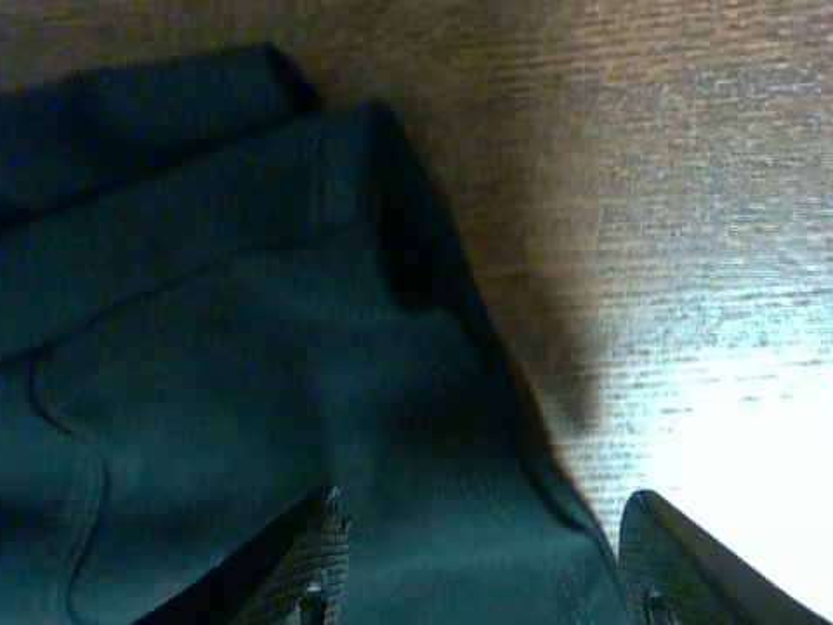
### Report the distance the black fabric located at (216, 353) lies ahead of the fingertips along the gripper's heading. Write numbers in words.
two centimetres

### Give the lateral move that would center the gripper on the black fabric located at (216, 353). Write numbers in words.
five centimetres to the left

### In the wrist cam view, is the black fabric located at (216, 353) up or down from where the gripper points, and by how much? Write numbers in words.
two centimetres up

